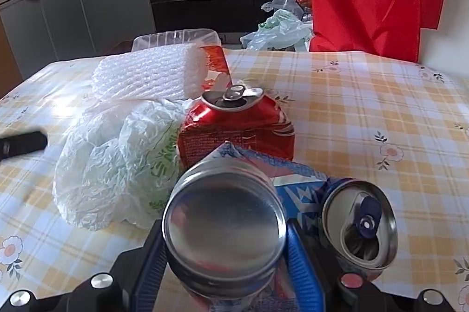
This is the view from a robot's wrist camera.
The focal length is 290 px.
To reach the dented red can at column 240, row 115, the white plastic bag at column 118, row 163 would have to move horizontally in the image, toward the right.
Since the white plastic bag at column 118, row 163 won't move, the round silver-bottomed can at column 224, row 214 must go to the left in the image to meet it.
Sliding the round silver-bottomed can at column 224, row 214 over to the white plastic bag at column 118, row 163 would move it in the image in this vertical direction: up.
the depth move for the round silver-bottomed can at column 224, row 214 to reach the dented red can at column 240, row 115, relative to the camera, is farther
